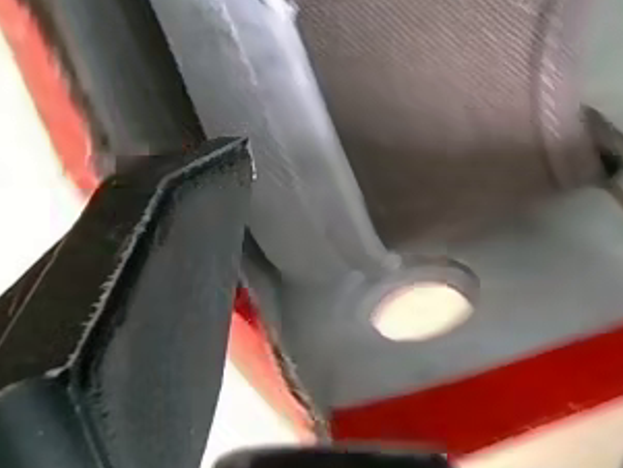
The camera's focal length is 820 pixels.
Q1. Which has more distance from the camera: pixel x=402, y=429 or pixel x=9, y=317?
A1. Pixel x=402, y=429

Q2. Straight-line distance, pixel x=133, y=351 to pixel x=222, y=297?
A2. 2.4 cm

Q3. Pixel x=133, y=351 — depth?
A3. 7.1 cm

Q4. Report the depth value at pixel x=443, y=398.
A4. 11.3 cm

Q5. In this picture, how far from the camera is pixel x=119, y=404?
A5. 6.8 cm

Q6. Pick the nearer of pixel x=222, y=297 and pixel x=102, y=309.
A6. Pixel x=102, y=309

Q7. what's the real distance pixel x=119, y=404 to pixel x=102, y=309
A7. 0.8 cm

